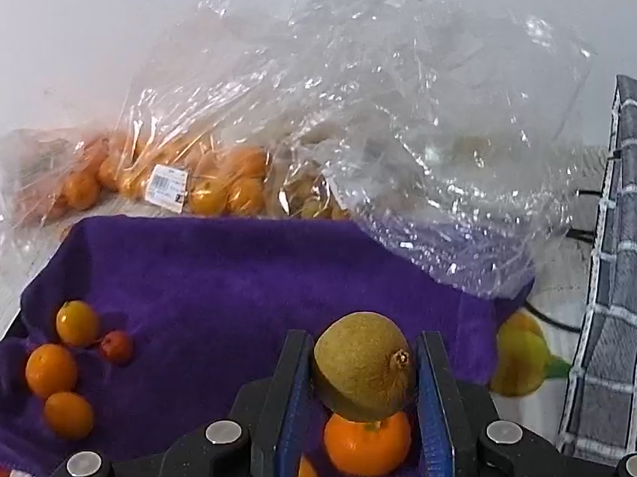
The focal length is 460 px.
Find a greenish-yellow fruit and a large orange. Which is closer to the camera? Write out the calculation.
Greenish-yellow fruit: at (364, 374), depth ≈ 10.5 cm
Large orange: at (364, 449), depth ≈ 20.1 cm
Compare the depths: 10.5 < 20.1
Answer: greenish-yellow fruit
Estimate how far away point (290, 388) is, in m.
0.092
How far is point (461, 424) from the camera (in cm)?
8.0
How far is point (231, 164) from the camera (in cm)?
39.5
